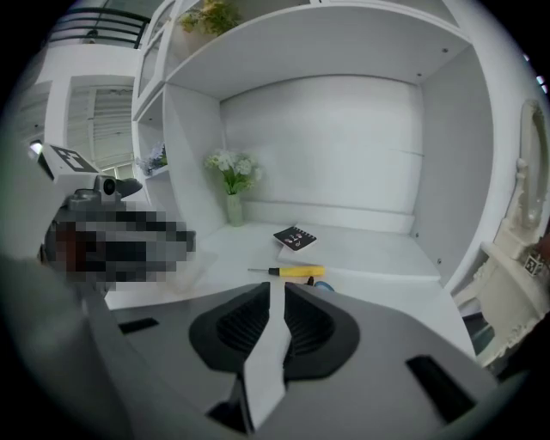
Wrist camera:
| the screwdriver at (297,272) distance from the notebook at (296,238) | 114 mm |
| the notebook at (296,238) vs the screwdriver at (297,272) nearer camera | the screwdriver |
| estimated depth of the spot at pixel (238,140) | 441 mm |
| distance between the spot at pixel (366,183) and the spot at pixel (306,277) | 331 mm |
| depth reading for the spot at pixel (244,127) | 412 mm |
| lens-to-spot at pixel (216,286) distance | 236 mm |
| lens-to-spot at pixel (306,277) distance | 247 mm |
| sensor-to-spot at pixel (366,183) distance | 348 mm |
